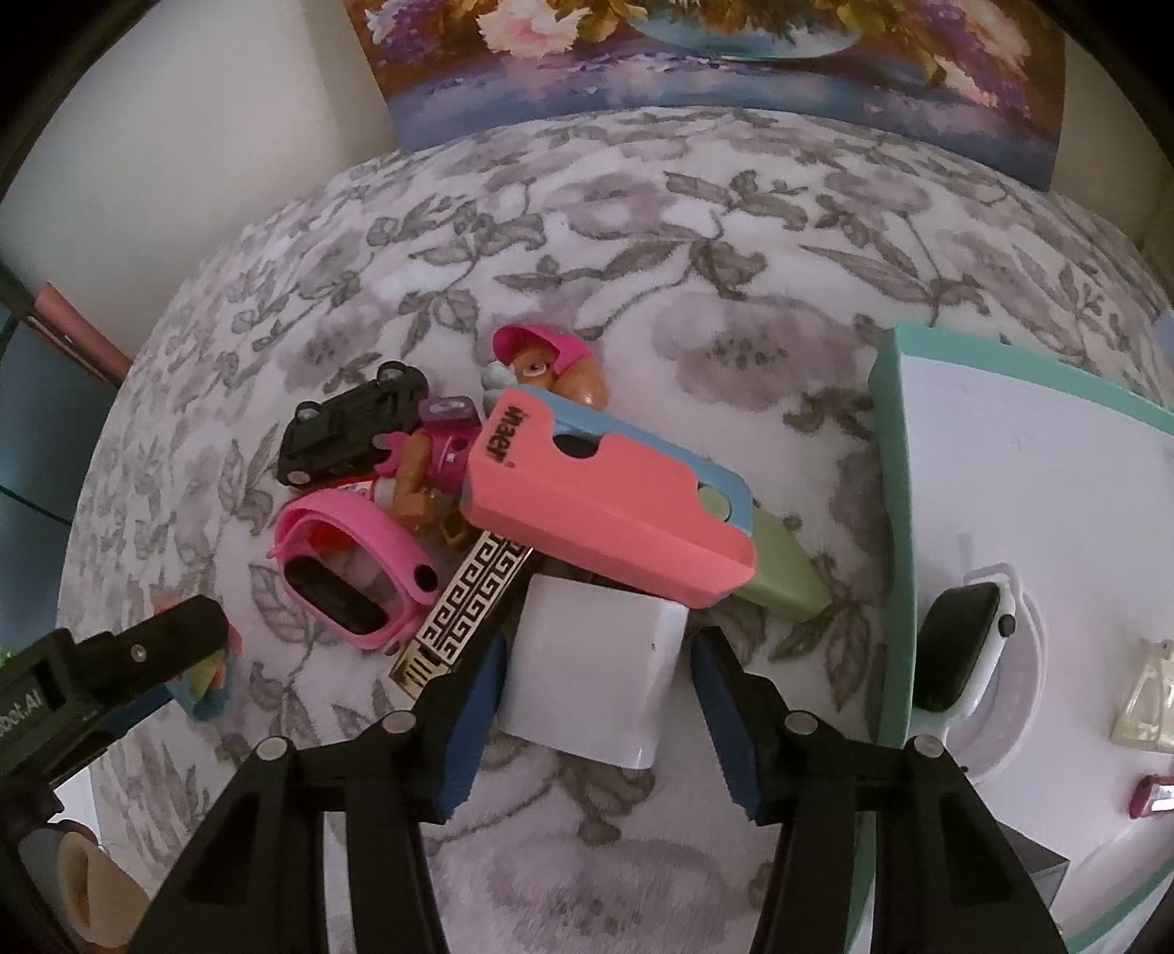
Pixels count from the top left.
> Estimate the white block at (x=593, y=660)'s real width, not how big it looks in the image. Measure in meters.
Looks like 0.040 meters.
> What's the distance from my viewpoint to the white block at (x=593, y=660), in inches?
Somewhere near 4.1 inches.
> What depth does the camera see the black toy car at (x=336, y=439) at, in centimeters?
It's about 14.9 centimeters away.
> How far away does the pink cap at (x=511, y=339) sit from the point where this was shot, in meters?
Close to 0.133 meters.
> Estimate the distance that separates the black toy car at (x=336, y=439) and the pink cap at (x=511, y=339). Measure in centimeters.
About 7.8 centimeters, straight-line.
